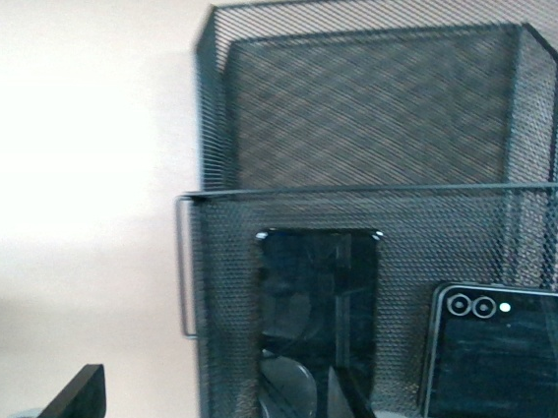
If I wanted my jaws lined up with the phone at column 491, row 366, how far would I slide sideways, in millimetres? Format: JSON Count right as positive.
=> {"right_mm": 151}
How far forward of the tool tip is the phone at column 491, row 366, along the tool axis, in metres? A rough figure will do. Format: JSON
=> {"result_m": 0.05}
